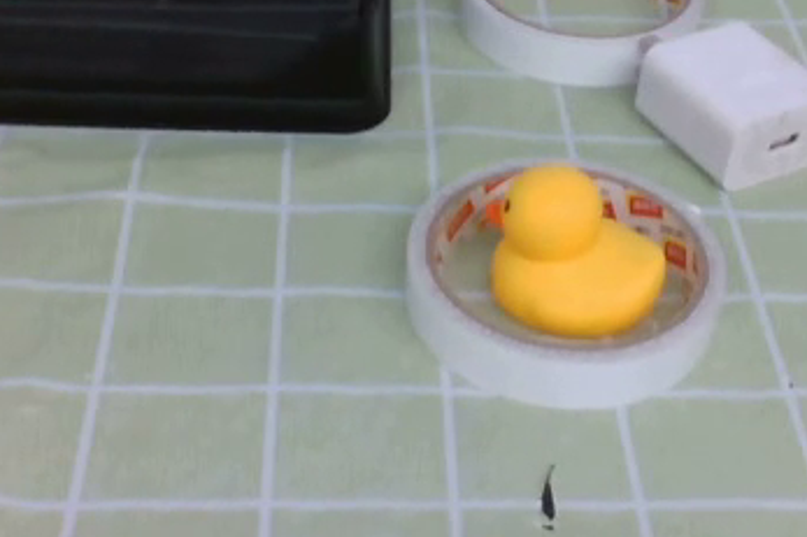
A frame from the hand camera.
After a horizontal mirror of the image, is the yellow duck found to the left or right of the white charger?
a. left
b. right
b

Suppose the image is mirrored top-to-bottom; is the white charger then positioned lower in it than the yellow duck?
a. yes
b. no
a

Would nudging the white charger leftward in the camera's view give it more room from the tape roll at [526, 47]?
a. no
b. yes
a

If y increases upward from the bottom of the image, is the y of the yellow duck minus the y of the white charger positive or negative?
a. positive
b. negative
b

